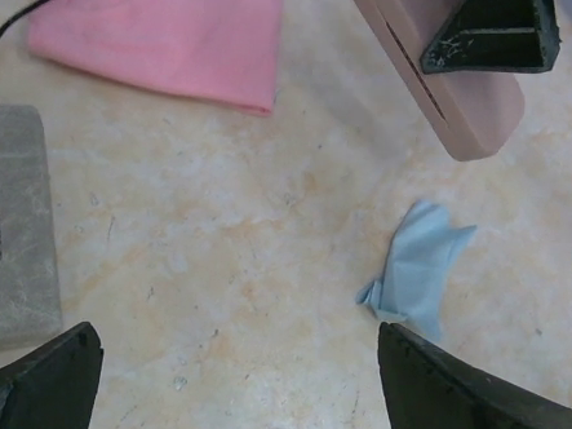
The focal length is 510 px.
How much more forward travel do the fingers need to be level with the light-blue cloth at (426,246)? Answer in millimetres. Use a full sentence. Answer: In the pointing direction, the distance still to close between the jaws and the light-blue cloth at (426,246) is 208 millimetres.
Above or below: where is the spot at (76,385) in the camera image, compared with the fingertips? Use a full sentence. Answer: In the camera image, the spot at (76,385) is below the fingertips.
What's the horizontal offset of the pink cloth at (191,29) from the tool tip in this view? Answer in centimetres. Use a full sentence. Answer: Laterally, the pink cloth at (191,29) lies away from the gripper tips by 4.1 centimetres to the left.
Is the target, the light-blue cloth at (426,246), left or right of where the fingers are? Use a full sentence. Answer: To line up with the light-blue cloth at (426,246), the gripper must shift right.
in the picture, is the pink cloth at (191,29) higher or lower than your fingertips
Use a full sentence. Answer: The pink cloth at (191,29) is higher in the picture.
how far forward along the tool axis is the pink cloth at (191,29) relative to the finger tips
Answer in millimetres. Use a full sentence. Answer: The axial distance from the jaws to the pink cloth at (191,29) is 336 millimetres.
